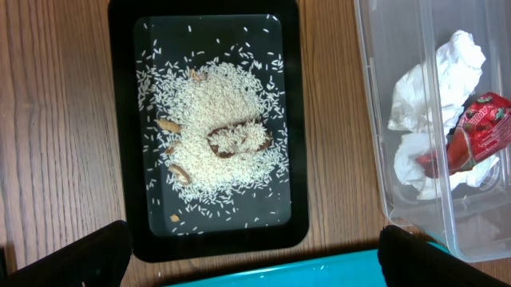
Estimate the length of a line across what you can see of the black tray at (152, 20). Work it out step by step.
True size ~ 20.9 cm
Edges: (118, 131), (302, 121)
Apparent size = sqrt((302 - 118)**2 + (131 - 121)**2) = 184 px
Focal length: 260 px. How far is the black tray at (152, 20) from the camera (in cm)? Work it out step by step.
Distance = focal length * true size / apparent size = 260 * 20.9 / 184 = 29.5 cm
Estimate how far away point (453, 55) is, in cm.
30.2
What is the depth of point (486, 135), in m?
0.303
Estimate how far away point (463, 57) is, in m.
0.300
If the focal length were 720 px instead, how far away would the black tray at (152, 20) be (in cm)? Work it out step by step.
Distance = focal length * true size / apparent size = 720 * 20.9 / 184 = 81.8 cm
